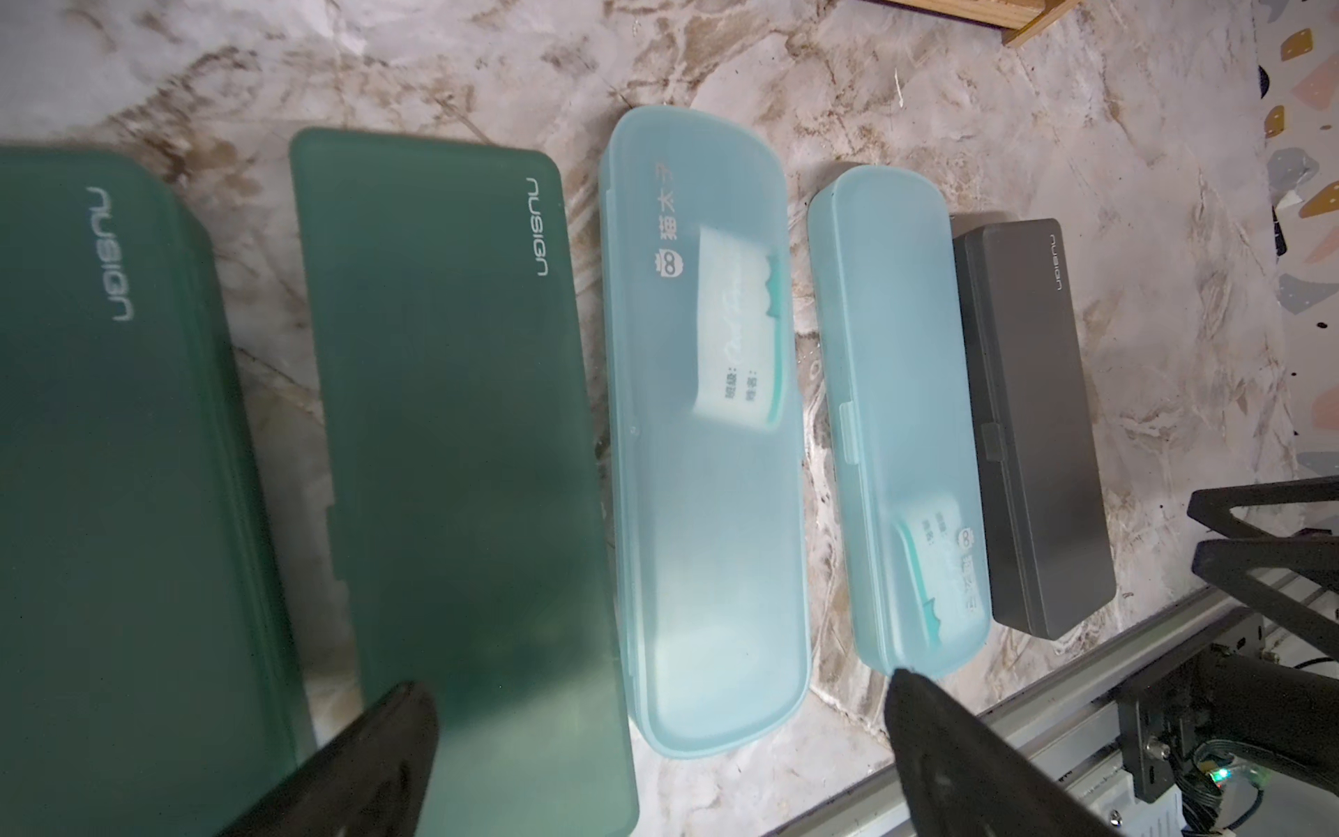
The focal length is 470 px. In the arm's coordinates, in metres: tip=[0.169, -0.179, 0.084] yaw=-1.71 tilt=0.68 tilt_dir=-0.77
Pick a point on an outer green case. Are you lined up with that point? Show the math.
Outer green case: at (467, 527)
Where the gripper would land, going straight down: (591, 625)
Gap right in the image ≈ -0.034 m
Gap up in the image ≈ 0.030 m
Image right, in the arm's axes = (cos(yaw), sin(yaw)) = (cos(-1.71), sin(-1.71)) = (-0.139, -0.990)
Image up, in the arm's axes = (-sin(yaw), cos(yaw)) = (0.990, -0.139)
Move = gap right × image right + gap up × image up = -0.034 × (-0.139, -0.990) + 0.030 × (0.990, -0.139) = (0.034, 0.029) m
Target = tip + move = (0.169, -0.179) + (0.034, 0.029) = (0.203, -0.150) m
Length of the move = √(0.034² + 0.029²) = 0.045 m
Lined up (within 0.02 m)? 0.045 ≥ 0.02, so no
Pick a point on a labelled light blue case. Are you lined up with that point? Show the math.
Labelled light blue case: at (881, 239)
Where the gripper would land, going straight down: (591, 625)
Gap right in the image ≈ 0.132 m
Gap up in the image ≈ 0.137 m
Image right, in the arm's axes = (cos(yaw), sin(yaw)) = (cos(-1.71), sin(-1.71)) = (-0.139, -0.990)
Image up, in the arm's axes = (-sin(yaw), cos(yaw)) = (0.990, -0.139)
Move = gap right × image right + gap up × image up = 0.132 × (-0.139, -0.990) + 0.137 × (0.990, -0.139) = (0.117, -0.150) m
Target = tip + move = (0.169, -0.179) + (0.117, -0.150) = (0.286, -0.329) m
Length of the move = √(0.117² + (-0.150)²) = 0.190 m
Lined up (within 0.02 m)? 0.190 ≥ 0.02, so no
